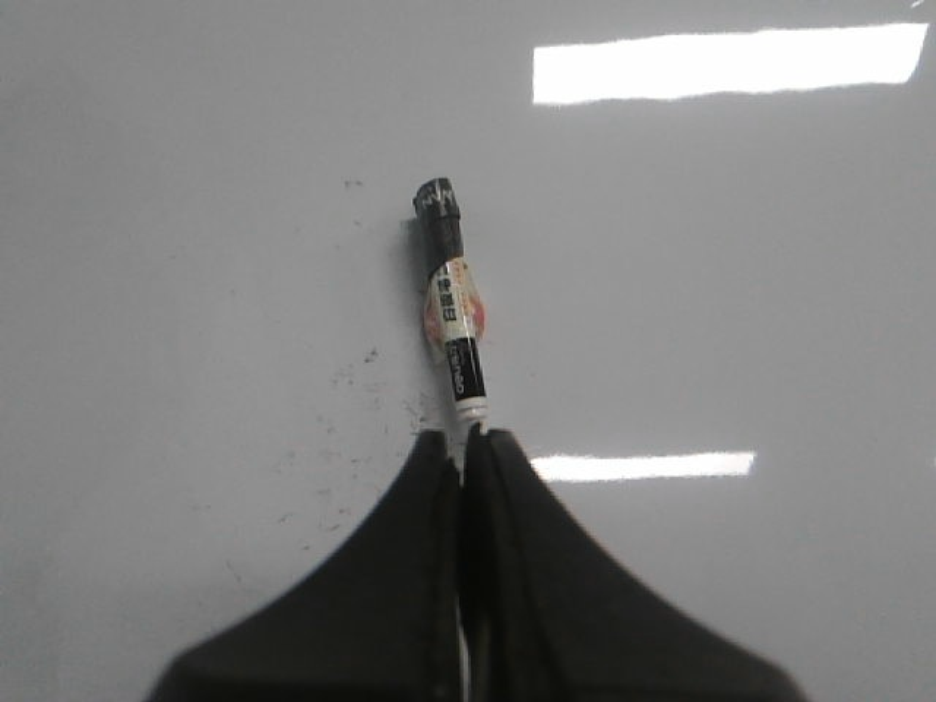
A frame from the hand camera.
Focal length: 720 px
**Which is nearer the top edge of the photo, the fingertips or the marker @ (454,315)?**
the marker @ (454,315)

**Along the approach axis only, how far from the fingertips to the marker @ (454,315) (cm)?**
22.1 cm

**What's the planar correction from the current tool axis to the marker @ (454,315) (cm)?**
0.4 cm left; 4.4 cm down

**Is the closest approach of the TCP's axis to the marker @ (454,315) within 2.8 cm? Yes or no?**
no

